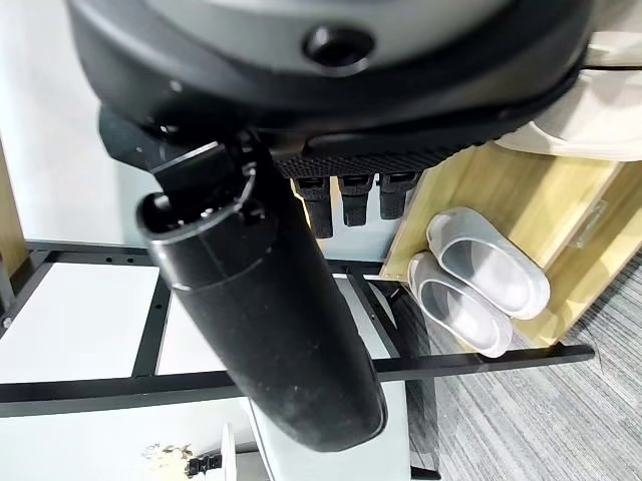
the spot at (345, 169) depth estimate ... 77 mm.
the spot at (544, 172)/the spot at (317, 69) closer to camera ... The spot at (317, 69).
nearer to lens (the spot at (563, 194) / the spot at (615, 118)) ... The spot at (615, 118).
